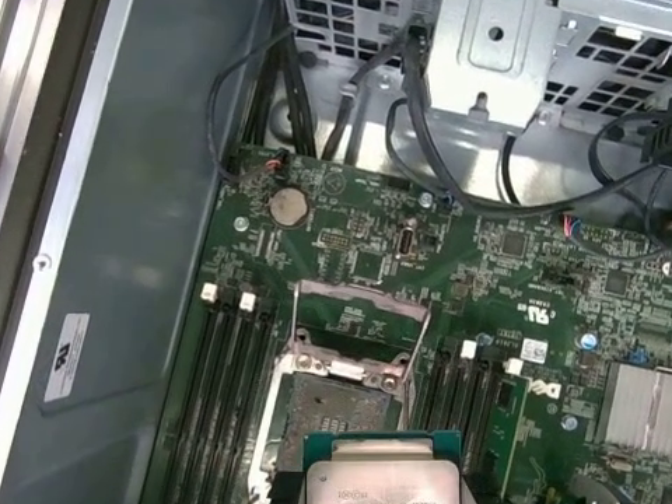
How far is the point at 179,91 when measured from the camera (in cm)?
23.4

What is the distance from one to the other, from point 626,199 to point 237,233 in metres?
0.218

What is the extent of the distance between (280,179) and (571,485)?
0.705 feet

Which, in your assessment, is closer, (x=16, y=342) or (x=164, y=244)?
(x=16, y=342)

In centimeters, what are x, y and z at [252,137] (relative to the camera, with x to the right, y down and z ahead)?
(-4.8, -6.6, 32.7)

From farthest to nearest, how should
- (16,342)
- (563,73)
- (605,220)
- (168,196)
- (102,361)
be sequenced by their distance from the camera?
(605,220), (563,73), (168,196), (102,361), (16,342)

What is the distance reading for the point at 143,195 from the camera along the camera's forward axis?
0.223 meters

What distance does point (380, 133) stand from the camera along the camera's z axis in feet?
1.059

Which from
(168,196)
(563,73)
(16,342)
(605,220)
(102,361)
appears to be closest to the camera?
(16,342)

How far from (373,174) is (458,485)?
0.621ft

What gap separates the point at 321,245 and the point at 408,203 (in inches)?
2.06

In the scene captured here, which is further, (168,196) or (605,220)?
(605,220)

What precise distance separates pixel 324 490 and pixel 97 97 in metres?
0.127

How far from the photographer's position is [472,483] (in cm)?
14.3

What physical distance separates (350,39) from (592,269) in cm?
17.8

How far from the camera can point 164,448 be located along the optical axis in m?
0.292

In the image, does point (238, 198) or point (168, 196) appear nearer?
point (168, 196)

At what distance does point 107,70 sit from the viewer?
16.0cm

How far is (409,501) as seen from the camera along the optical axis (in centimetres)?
14.9

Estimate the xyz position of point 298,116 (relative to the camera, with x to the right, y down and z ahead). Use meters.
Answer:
(-0.021, -0.076, 0.321)

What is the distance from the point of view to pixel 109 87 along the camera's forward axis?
6.53 inches

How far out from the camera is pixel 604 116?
0.311 metres

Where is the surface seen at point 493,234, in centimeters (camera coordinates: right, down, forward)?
(8.5, -0.9, 29.9)
